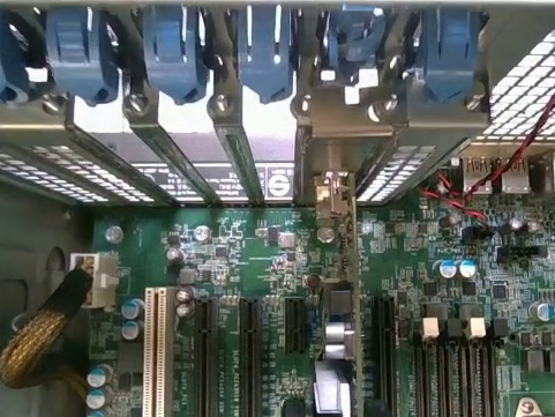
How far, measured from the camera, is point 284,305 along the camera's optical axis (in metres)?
0.210

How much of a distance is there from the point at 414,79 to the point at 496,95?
0.048 metres

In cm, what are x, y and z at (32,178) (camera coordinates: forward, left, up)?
(16.0, 8.4, 1.0)

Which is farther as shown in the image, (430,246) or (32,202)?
(430,246)

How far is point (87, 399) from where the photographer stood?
19.8cm

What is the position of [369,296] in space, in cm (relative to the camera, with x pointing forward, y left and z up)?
(21.1, -4.4, -4.2)

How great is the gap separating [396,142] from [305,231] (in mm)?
102

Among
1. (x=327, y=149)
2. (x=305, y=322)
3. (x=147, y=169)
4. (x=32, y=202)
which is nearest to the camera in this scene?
(x=327, y=149)

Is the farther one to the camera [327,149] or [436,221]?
[436,221]

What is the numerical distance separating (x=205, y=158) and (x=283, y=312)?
3.73 inches

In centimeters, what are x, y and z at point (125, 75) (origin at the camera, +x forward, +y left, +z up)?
(11.1, 3.6, 3.1)

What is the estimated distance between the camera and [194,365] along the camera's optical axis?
0.674 feet

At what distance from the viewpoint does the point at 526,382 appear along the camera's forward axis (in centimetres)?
20.1

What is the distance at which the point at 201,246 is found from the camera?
8.59 inches

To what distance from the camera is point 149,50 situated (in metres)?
0.099

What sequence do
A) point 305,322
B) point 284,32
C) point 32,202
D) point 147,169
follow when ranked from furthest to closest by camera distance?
point 305,322
point 32,202
point 147,169
point 284,32

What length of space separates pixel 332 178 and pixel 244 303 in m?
0.082

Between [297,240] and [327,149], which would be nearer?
[327,149]

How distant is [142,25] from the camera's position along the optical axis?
10.2cm

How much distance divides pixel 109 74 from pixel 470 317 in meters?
0.179

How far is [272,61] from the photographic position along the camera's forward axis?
0.100 metres

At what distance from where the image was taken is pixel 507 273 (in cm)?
21.1

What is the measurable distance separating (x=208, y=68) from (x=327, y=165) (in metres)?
0.053
